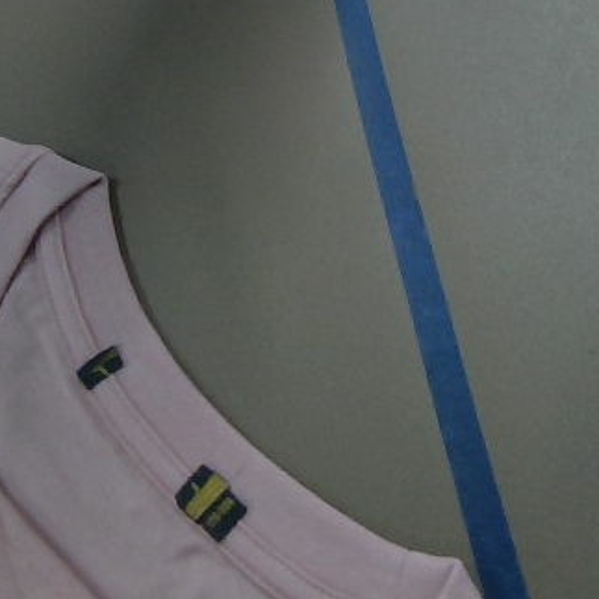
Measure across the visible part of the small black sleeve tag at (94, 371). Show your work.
Physical size ≈ 1.3 cm
Edges: (81, 381), (120, 353)
Size in the image = √((120 - 81)² + (381 - 353)²) = 48 px
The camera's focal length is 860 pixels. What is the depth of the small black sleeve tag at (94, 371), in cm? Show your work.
Distance = focal length · physical size / size in the image = 860 · 1.3 / 48 = 23.3 cm
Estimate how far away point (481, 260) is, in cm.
23.2
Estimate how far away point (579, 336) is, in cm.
21.9
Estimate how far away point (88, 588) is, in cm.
22.1
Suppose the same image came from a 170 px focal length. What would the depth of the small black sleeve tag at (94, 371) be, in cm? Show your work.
Distance = focal length · physical size / size in the image = 170 · 1.3 / 48 = 4.6 cm
